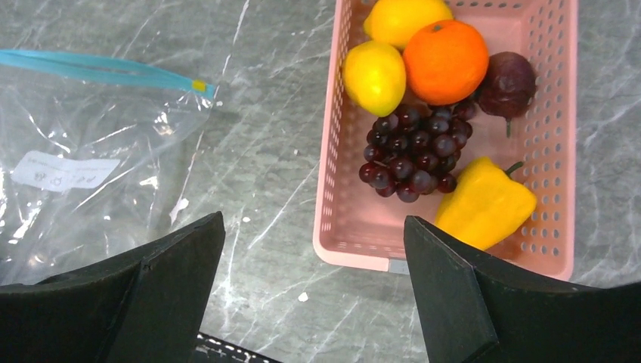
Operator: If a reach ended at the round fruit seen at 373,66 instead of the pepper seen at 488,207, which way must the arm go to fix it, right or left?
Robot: right
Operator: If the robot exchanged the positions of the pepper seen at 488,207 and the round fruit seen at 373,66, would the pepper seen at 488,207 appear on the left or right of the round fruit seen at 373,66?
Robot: left
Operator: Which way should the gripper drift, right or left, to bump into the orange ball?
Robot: right
